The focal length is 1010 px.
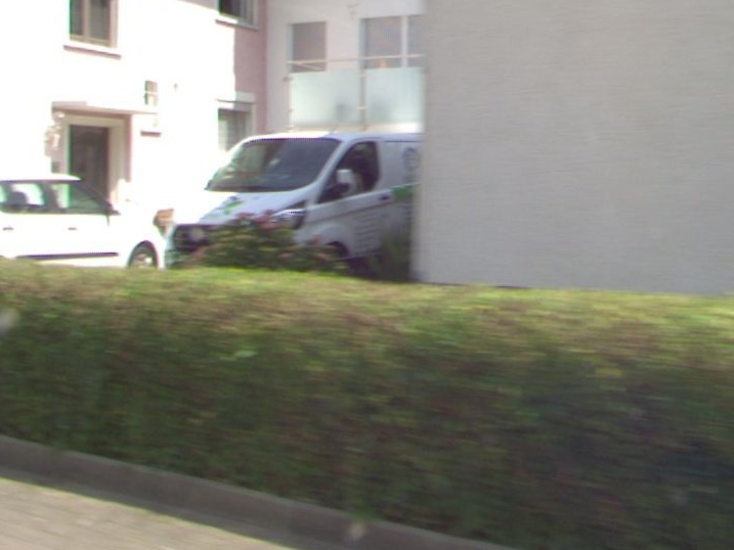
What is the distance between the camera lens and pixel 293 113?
16702mm

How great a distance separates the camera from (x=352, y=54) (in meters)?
18.7

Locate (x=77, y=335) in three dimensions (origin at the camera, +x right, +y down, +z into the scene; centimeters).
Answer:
(-137, 26, 510)

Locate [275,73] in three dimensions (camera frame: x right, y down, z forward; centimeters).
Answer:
(-175, -378, 1965)

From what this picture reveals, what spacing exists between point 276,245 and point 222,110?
10.9 meters

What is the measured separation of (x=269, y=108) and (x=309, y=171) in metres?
7.12

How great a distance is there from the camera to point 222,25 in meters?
18.3

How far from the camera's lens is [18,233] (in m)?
11.5

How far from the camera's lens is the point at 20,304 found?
5403 mm

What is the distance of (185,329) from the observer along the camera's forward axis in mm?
4763

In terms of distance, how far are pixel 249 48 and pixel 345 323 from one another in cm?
1562

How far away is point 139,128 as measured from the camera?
16567mm

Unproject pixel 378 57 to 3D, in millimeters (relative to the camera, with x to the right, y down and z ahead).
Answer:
(200, -3883, 18558)

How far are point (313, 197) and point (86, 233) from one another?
2941 millimetres

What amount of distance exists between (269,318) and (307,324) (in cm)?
31

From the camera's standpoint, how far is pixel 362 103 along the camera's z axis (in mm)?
15772

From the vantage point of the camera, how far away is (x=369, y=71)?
15.8 meters
